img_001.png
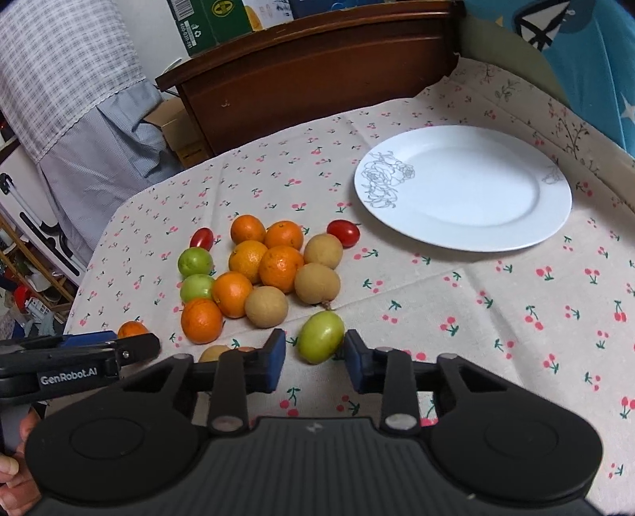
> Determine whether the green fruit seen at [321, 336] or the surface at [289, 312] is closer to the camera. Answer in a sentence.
Of the green fruit seen at [321, 336] and the surface at [289, 312], the camera is closer to the green fruit seen at [321, 336].
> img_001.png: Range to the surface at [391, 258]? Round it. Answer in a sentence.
From where the picture was taken, the surface at [391, 258] is about 21cm away.
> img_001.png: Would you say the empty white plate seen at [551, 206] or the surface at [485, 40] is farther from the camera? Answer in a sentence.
Of the two, the empty white plate seen at [551, 206] and the surface at [485, 40], the farther is the surface at [485, 40].
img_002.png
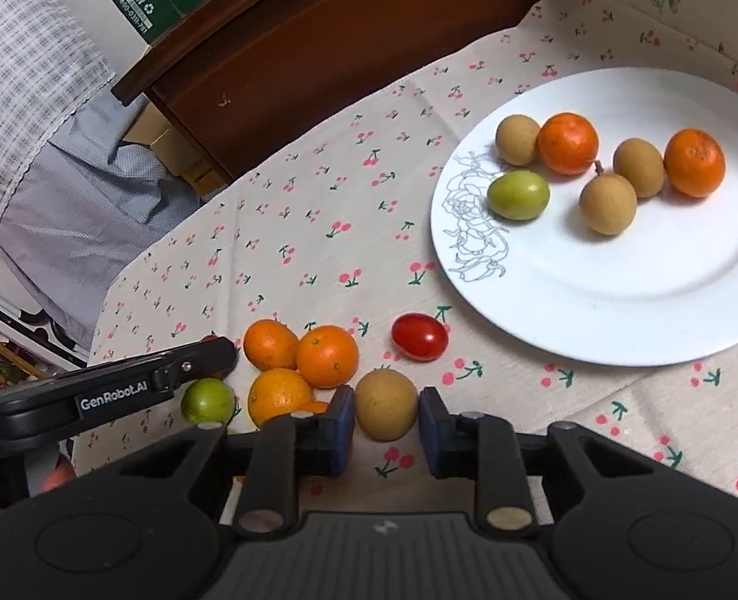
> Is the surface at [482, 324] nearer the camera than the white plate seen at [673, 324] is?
No.
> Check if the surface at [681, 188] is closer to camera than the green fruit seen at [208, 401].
Yes.
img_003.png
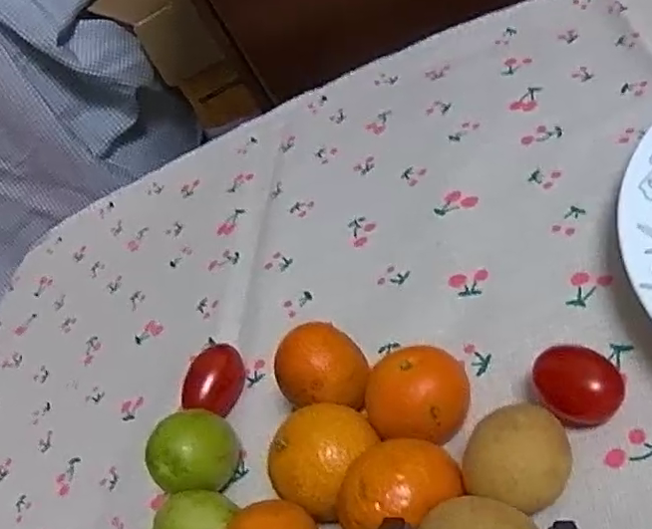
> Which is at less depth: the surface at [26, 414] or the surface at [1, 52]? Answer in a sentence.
Of the surface at [26, 414] and the surface at [1, 52], the shallower in depth is the surface at [26, 414].
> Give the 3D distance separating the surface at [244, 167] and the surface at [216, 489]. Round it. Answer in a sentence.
The vector from the surface at [244, 167] to the surface at [216, 489] has a length of 21cm.
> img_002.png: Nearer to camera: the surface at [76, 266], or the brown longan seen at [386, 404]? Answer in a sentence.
Comparing the surface at [76, 266] with the brown longan seen at [386, 404], the nearer to the camera is the brown longan seen at [386, 404].
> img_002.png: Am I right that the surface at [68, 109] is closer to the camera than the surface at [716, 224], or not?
No.
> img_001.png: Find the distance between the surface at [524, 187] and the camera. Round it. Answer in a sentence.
The surface at [524, 187] has a depth from the camera of 21cm.
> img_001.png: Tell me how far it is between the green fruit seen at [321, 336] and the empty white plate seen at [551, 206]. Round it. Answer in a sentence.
The empty white plate seen at [551, 206] lies at a distance from the green fruit seen at [321, 336] of about 20cm.
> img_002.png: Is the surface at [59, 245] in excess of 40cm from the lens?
Yes.
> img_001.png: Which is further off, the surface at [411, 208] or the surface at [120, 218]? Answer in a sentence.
Out of the surface at [411, 208] and the surface at [120, 218], the one further from the camera is the surface at [120, 218].
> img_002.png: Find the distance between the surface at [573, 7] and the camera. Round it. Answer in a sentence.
The range from the camera to the surface at [573, 7] is 26cm.
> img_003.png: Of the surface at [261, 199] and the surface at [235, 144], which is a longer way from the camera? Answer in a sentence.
Looking at the surface at [261, 199] and the surface at [235, 144], the one further back is the surface at [235, 144].
